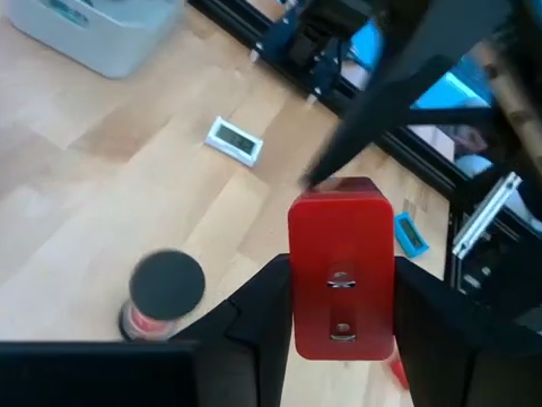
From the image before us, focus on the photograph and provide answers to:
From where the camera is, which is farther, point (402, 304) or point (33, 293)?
point (33, 293)

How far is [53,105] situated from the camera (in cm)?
37.7

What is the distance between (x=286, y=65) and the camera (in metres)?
0.55

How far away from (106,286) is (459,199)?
0.55m

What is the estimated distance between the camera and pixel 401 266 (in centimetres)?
9.4

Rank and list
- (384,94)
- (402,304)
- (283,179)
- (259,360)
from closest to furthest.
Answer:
(259,360) → (402,304) → (384,94) → (283,179)

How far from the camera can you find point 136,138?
1.311 feet

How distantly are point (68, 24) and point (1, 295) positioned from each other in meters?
0.26

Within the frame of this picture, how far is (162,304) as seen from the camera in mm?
230

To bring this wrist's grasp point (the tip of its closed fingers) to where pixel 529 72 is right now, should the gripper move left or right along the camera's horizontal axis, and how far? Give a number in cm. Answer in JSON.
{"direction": "right", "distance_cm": 7.0}

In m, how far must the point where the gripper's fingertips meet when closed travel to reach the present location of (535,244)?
0.11

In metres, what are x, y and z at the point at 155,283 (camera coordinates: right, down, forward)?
(-0.072, 0.050, 0.235)

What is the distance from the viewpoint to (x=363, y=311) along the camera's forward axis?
98 mm

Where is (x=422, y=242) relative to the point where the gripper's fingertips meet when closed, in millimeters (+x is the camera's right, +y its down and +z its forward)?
(200, 36, 402)

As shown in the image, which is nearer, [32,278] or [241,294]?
[241,294]

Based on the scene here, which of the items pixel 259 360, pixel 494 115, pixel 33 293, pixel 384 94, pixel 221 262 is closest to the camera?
pixel 259 360

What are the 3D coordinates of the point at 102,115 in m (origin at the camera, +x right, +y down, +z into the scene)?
(-0.173, -0.090, 0.395)

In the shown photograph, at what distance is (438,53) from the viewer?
107mm

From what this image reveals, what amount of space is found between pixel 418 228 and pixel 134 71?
44.0 centimetres

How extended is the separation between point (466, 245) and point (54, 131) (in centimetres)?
55.8

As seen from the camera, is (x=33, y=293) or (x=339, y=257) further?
(x=33, y=293)

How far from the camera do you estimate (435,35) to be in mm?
107

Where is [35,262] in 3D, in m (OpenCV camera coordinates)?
(-0.184, 0.047, 0.304)

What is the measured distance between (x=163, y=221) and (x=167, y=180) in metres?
0.05

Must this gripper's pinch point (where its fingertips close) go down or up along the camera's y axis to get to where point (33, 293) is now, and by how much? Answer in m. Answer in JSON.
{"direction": "down", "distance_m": 0.048}

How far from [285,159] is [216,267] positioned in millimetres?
182

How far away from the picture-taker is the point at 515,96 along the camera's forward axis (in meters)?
0.12
